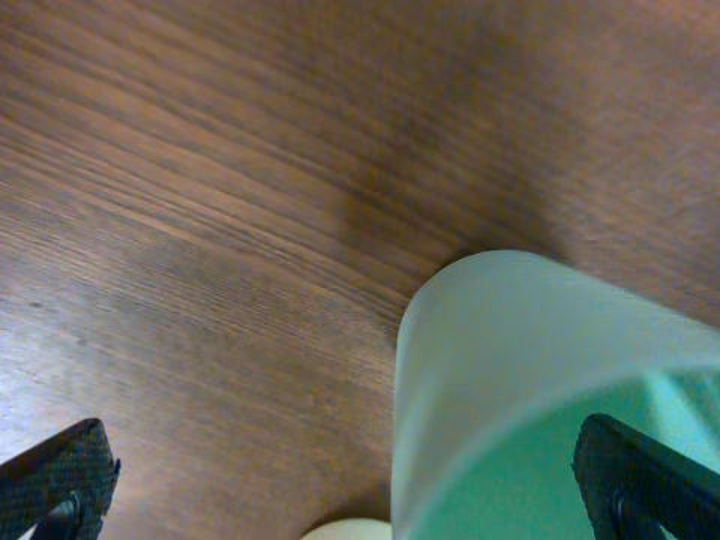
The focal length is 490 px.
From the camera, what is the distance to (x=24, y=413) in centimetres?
15.7

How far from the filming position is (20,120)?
129 millimetres

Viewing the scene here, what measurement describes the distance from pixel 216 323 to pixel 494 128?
0.10m

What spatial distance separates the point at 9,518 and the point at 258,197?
0.09 m

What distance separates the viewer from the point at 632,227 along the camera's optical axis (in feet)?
0.47

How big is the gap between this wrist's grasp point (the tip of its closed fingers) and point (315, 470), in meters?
0.08

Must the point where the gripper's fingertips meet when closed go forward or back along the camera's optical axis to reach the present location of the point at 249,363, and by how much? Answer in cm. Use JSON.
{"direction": "forward", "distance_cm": 5.8}

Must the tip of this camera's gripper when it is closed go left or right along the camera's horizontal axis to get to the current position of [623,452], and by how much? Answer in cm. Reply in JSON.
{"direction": "right", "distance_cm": 4.7}

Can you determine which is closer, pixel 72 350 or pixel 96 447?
pixel 96 447

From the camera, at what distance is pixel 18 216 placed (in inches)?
5.38

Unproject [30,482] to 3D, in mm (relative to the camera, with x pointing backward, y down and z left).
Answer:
(-71, 32, 49)

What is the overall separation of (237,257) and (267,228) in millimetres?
13

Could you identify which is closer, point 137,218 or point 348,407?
point 137,218

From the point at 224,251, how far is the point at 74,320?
0.05 m

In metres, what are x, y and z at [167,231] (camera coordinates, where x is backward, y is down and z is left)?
(-0.139, -0.011, 0.056)

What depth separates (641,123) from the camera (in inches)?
5.23

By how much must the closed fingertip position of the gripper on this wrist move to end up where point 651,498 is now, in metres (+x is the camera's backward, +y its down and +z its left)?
(0.021, 0.001, -0.047)

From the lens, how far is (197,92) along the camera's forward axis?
12.8 centimetres

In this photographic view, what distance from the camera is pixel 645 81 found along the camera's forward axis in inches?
5.09

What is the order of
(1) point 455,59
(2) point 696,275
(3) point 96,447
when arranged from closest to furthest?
(3) point 96,447 < (1) point 455,59 < (2) point 696,275

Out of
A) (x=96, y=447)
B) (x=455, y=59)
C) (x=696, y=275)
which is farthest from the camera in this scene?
(x=696, y=275)

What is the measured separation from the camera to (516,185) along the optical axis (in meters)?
0.14

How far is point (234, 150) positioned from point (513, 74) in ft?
0.25

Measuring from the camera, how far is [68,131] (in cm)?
13.0

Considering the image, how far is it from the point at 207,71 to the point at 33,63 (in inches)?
1.79

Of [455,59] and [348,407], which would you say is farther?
[348,407]

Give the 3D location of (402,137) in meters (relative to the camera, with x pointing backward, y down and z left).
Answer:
(-0.133, -0.036, -0.012)
